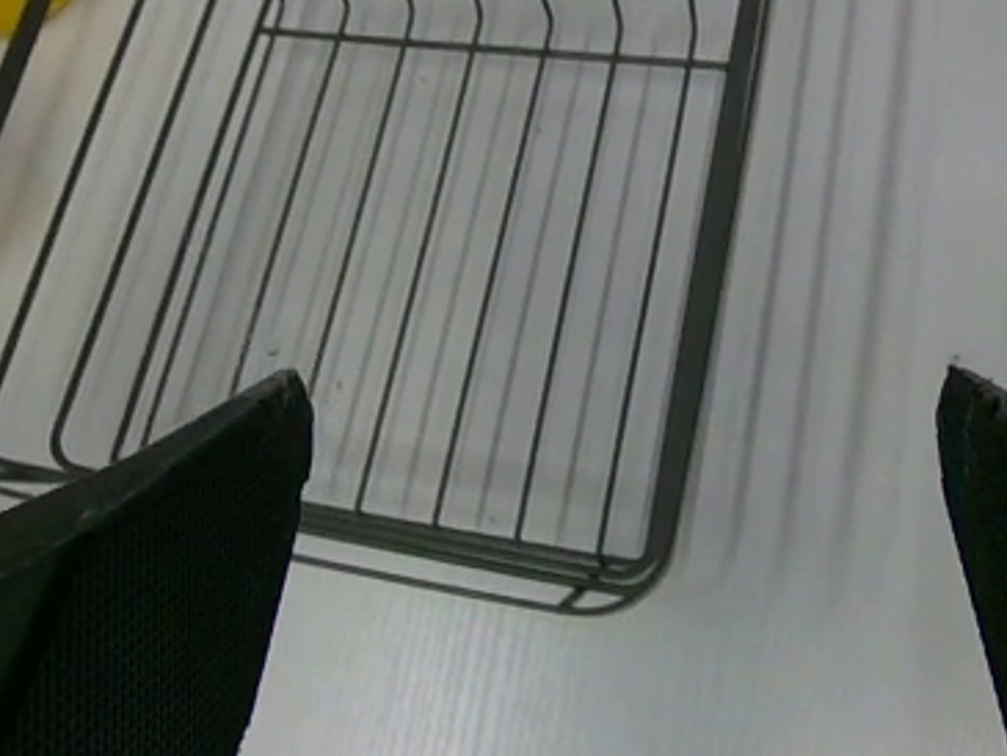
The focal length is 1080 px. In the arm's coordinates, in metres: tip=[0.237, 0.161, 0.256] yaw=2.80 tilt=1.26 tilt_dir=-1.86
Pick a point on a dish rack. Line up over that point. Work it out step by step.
Dish rack: pixel (401, 136)
Spot straight below the gripper: (744, 576)
Error right in the picture ~ -0.135 m
Error up in the picture ~ 0.180 m
Picture right, in the arm's axes = (cos(yaw), sin(yaw)) = (cos(2.80), sin(2.80)) = (-0.942, 0.335)
Picture up, in the arm's axes = (-sin(yaw), cos(yaw)) = (-0.335, -0.942)
Move = error right * picture right + error up * picture up = -0.135 * (-0.942, 0.335) + 0.180 * (-0.335, -0.942) = (0.067, -0.215) m
Target = tip + move = (0.237, 0.161) + (0.067, -0.215) = (0.304, -0.054) m
Length of the move = sqrt(0.067**2 + (-0.215)**2) = 0.225 m
Lined up before moving (within 0.02 m)? 0.225 >= 0.02, so no
